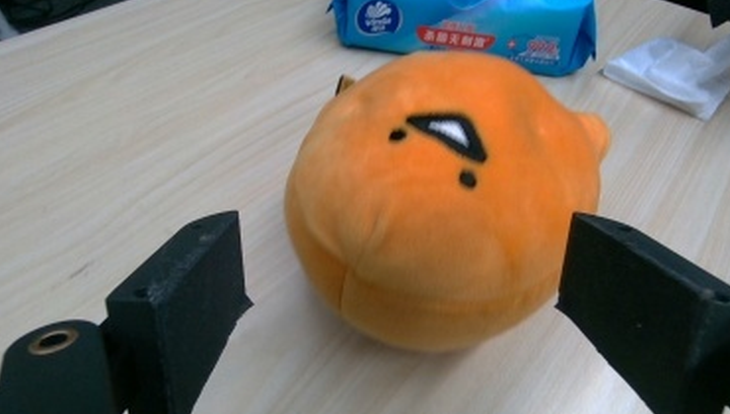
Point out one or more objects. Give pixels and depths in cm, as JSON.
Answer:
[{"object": "orange plush ball", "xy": [440, 202], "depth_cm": 14.0}]

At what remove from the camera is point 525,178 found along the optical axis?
149 millimetres

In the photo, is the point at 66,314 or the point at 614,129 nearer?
the point at 66,314

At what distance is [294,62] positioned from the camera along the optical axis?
1.141ft

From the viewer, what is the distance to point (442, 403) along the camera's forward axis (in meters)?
0.183

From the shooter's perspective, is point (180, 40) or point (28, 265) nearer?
point (28, 265)

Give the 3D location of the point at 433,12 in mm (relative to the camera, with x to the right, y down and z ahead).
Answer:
(51, -147, 323)

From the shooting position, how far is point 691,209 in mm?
263

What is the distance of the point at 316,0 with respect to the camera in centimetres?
41.9

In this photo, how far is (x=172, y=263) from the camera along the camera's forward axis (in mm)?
74

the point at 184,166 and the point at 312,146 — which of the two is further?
the point at 184,166

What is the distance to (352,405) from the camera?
18.1 cm

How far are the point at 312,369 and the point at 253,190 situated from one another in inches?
4.51

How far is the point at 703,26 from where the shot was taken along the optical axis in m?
0.422

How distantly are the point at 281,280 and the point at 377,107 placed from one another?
106mm

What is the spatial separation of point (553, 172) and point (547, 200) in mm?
12

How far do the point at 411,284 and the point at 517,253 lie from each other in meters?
0.038

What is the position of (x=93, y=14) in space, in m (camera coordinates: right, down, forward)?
(-0.244, -0.173, 0.383)
